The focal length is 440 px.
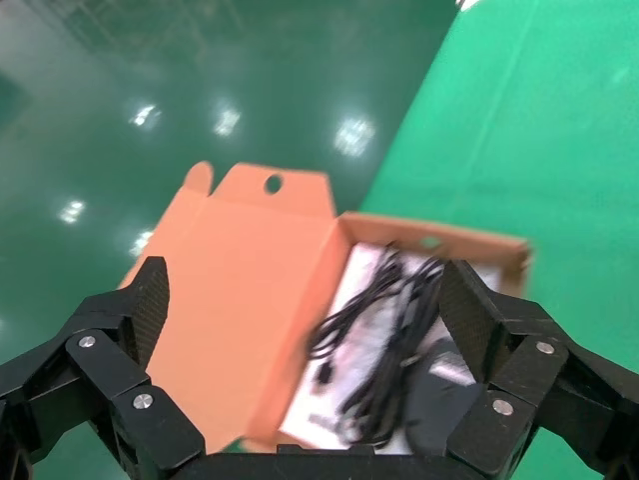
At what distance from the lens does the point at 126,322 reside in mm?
115

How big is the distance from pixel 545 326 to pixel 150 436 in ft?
0.336

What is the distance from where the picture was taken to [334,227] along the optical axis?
0.445 m

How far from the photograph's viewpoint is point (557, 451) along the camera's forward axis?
1.057 ft

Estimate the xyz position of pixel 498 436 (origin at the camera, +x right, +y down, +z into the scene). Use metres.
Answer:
(0.032, 0.036, 0.081)

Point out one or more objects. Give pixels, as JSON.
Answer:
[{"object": "box", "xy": [256, 271]}]

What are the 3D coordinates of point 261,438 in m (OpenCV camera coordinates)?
(-0.053, 0.178, 0.384)

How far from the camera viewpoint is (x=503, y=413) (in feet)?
0.285

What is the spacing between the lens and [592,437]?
0.345 ft

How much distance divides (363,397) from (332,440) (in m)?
0.046

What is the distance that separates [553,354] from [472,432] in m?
0.037

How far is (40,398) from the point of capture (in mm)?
91

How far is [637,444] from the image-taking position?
0.093 meters

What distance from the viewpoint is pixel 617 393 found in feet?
0.323
